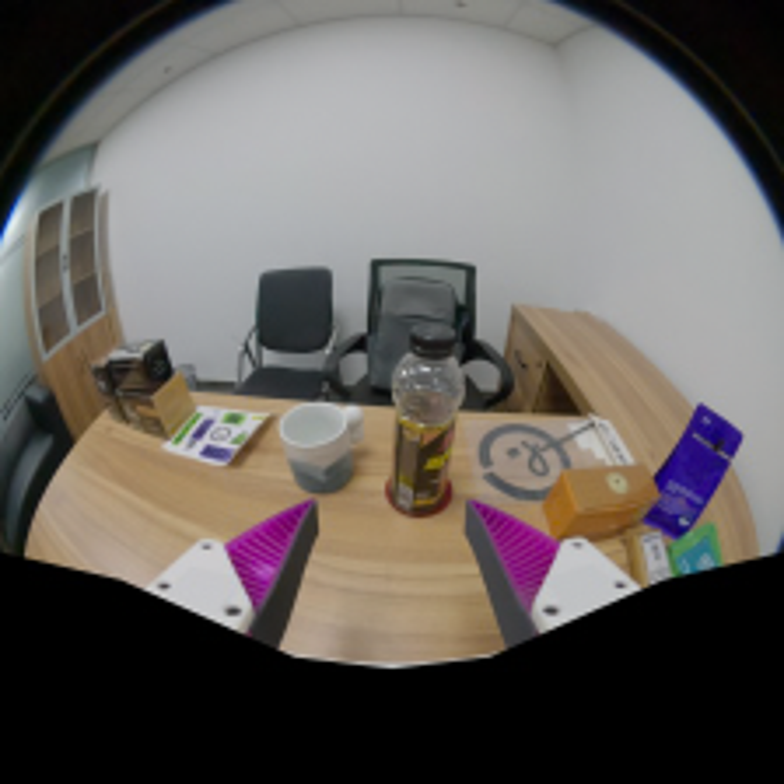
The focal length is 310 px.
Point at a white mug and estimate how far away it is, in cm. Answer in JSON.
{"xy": [323, 460], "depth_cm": 35.2}
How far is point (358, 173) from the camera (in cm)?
121.4
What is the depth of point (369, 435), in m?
0.490
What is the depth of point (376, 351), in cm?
108.1
